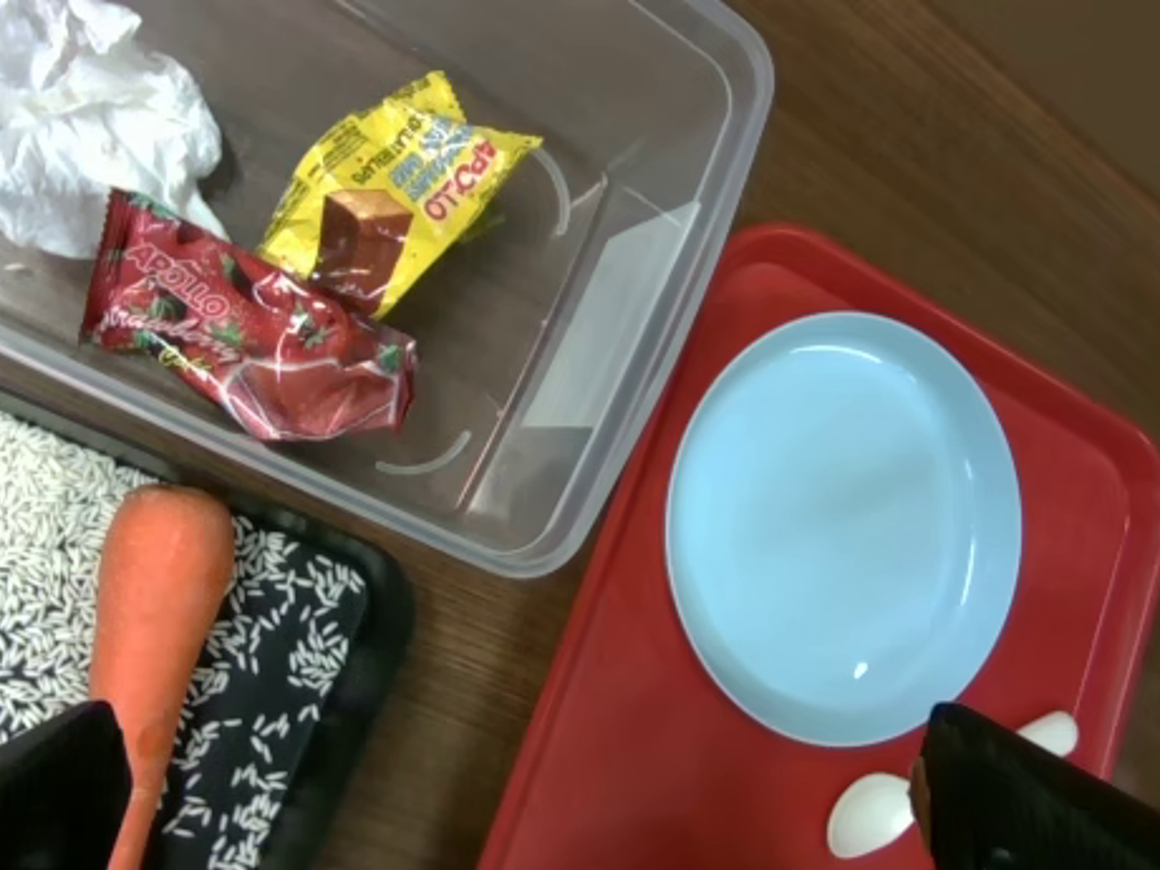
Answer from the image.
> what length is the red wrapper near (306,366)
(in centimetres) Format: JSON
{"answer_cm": 10.6}
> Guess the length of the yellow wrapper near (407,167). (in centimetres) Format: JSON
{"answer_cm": 8.1}
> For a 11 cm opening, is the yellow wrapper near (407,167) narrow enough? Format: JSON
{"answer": true}
